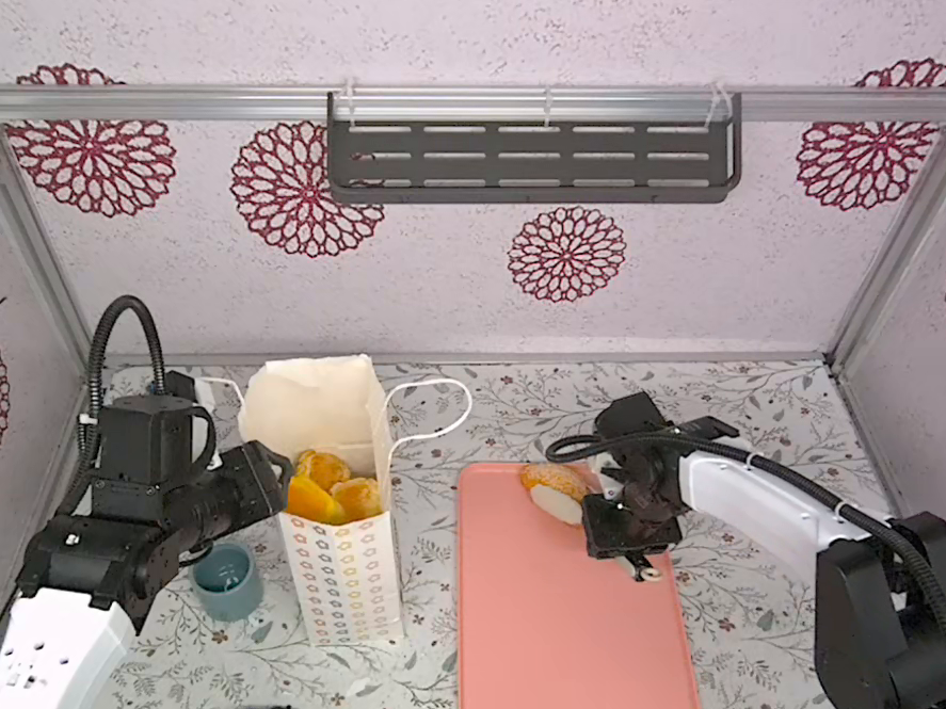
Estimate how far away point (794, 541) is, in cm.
57.5
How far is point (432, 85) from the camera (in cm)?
94.5
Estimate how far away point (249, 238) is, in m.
1.12
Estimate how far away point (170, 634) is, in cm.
94.9
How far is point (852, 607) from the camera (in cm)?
51.0
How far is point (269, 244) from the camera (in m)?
1.12
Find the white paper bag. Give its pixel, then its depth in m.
(294, 406), 0.904 m
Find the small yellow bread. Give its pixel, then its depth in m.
(359, 498), 0.887 m
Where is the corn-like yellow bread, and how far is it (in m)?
(324, 468), 0.960 m
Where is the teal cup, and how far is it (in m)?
(229, 589), 0.906 m
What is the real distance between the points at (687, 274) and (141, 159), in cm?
77.8
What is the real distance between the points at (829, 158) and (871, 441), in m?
0.43
